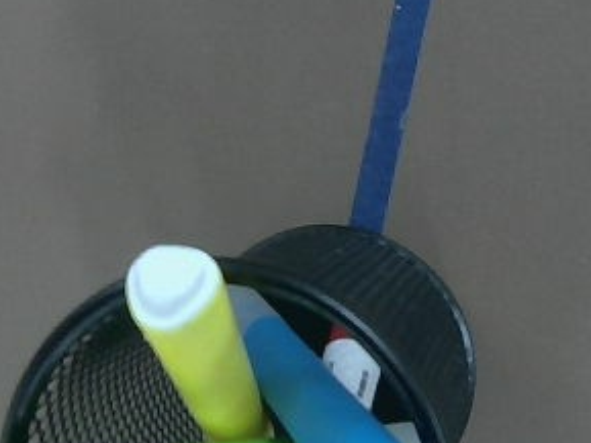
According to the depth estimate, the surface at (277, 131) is 0.275 meters from the camera.
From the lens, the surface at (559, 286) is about 0.259 meters away.
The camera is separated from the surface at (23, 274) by 0.301 meters.
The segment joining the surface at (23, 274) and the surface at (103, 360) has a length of 0.099 meters.
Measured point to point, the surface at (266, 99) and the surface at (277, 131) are 0.010 meters apart.
